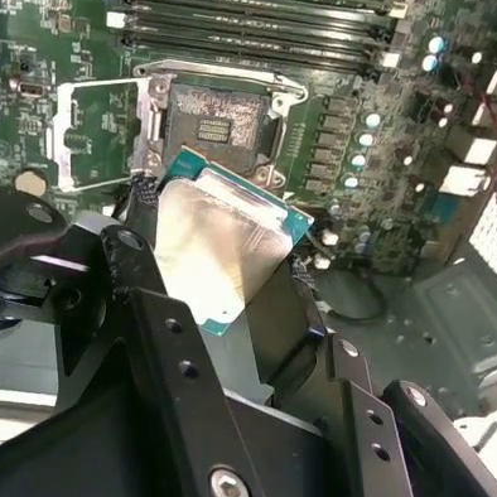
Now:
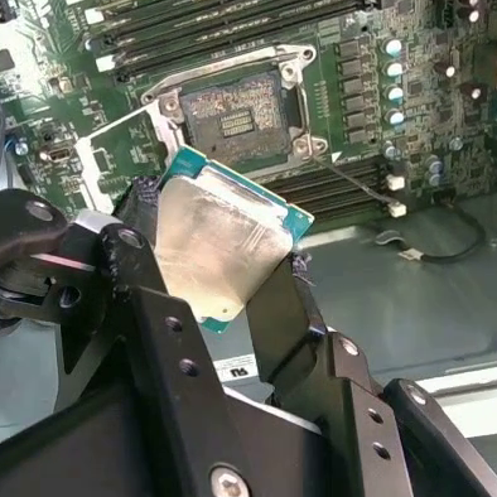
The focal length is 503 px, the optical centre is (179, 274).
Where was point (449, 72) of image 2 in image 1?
[407, 160]
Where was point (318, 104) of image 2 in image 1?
[291, 142]
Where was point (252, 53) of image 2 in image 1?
[253, 72]
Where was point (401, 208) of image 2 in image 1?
[326, 262]
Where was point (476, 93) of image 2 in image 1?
[419, 187]
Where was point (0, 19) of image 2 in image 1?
out of view
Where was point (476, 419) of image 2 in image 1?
hidden
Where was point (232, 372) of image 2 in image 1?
hidden
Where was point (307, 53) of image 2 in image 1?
[299, 93]
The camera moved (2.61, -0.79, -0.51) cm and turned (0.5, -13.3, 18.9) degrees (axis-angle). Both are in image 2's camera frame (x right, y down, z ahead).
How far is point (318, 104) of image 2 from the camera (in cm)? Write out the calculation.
Same point in image 1: (291, 142)
Lens distortion: small
Without the rotation = (291, 142) rotated by (-0.5, 13.3, -18.9) degrees = (366, 86)
Shift in x = 366 − 318 = 48 px
Pixels from centre = 366 − 179 = 187 px
Depth = (focal length × move right − pixels from centre × move ahead) / shift = (503 × 2.61 − 187 × (-0.51)) / 48 = (1312.83 − (-95.37)) / 48 = 1408.2 / 48 = 29.3 cm
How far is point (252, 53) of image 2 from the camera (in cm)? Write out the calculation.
Same point in image 1: (253, 72)
Lens distortion: small
Without the rotation = (253, 72) rotated by (-0.5, 13.3, -18.9) degrees = (302, 34)
Shift in x = 302 − 252 = 50 px
Pixels from centre = 302 − 179 = 123 px
Depth = (focal length × move right − pixels from centre × move ahead) / shift = (503 × 2.61 − 123 × (-0.51)) / 50 = (1312.83 − (-62.73)) / 50 = 1375.56 / 50 = 27.5 cm
